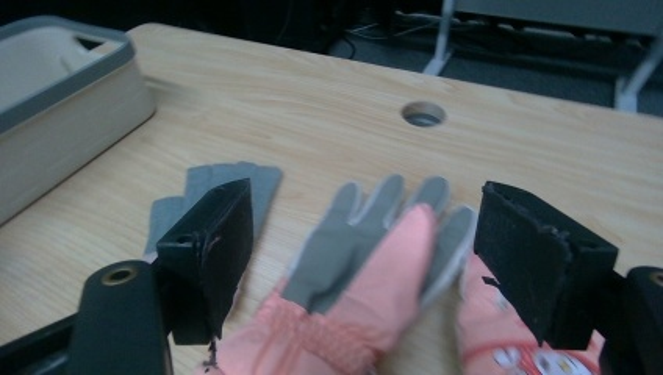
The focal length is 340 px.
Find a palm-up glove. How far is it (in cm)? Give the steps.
Pixel: (379, 261)
Opposite edges: (298, 257), (399, 336)
Size in the image = √((399 - 298)² + (336 - 257)²) = 128 px
Actual size ≈ 8.5 cm
Depth = focal length · actual size / size in the image = 340 · 8.5 / 128 = 22.6 cm
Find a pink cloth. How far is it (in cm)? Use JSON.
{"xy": [501, 350], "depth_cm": 18.2}
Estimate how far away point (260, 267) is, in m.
0.267
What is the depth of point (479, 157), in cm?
33.7
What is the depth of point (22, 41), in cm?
42.1
